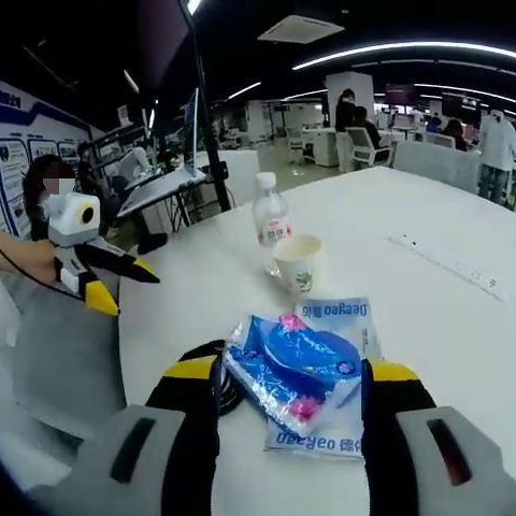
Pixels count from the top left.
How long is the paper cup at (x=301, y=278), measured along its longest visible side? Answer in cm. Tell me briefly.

The span of the paper cup at (x=301, y=278) along its longest direction is 9.3 cm.

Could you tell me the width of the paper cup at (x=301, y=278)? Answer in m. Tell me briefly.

The true width of the paper cup at (x=301, y=278) is 0.056 m.

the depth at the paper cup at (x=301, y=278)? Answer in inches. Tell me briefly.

The estimated depth of the paper cup at (x=301, y=278) from the camera is 12.7 in.

